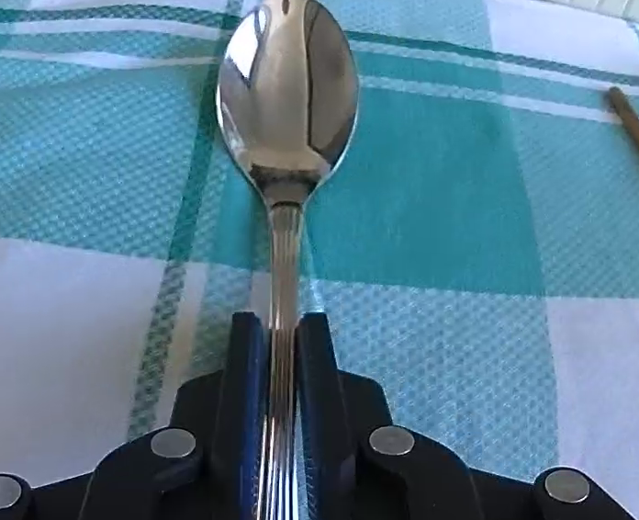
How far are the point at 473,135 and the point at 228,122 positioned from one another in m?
0.076

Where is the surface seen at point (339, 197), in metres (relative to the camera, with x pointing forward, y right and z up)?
(0.153, 0.005, 0.017)

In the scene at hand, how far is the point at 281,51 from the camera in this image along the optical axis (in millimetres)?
152

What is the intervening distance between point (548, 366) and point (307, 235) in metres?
0.071

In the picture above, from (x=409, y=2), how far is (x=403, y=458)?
180 millimetres

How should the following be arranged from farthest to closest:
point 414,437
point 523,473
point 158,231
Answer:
point 158,231
point 523,473
point 414,437

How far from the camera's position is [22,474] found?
107mm

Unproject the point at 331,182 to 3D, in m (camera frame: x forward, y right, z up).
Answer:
(0.156, 0.003, 0.021)

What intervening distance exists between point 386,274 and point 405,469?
72 millimetres

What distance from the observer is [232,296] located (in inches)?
5.32

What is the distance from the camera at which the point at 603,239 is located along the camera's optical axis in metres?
0.157

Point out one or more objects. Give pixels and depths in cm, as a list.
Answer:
- spoon (286, 93): 15.1 cm

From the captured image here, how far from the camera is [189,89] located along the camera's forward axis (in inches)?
6.58

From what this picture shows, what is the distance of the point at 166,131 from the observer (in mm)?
158

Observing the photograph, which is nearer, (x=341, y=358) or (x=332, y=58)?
(x=341, y=358)

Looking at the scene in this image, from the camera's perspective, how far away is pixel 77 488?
7.4 cm

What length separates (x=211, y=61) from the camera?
17.4 cm

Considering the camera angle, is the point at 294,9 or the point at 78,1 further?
the point at 78,1
